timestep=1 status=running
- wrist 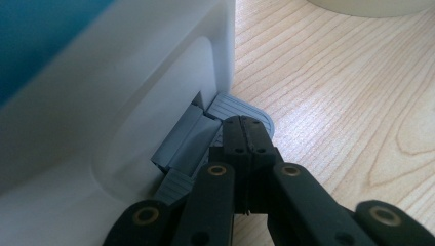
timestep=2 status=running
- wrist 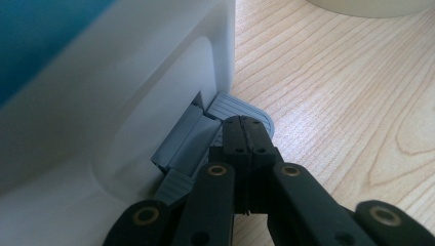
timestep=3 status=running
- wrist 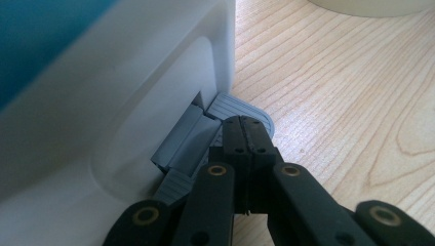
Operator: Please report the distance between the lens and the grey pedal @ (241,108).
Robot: Approximately 111 millimeters.
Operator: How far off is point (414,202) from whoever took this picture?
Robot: Approximately 105 millimeters.
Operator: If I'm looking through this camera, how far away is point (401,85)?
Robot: Approximately 138 millimeters.
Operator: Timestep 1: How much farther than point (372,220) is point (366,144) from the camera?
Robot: Approximately 69 millimeters.
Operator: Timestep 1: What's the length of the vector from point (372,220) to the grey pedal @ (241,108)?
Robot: Approximately 72 millimeters.
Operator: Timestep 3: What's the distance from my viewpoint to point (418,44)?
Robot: Approximately 153 millimeters.
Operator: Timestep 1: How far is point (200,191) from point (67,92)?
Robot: Approximately 39 millimeters.
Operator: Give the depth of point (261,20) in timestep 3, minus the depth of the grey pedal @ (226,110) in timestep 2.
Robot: 62 millimeters.
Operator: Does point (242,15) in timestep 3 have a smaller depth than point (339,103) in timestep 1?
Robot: No.
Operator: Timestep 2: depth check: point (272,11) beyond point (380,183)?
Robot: Yes.
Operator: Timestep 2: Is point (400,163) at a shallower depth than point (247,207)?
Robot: No.
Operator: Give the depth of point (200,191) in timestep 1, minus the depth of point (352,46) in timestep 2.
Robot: -96 millimeters.
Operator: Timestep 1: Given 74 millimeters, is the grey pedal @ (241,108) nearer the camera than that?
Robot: No.
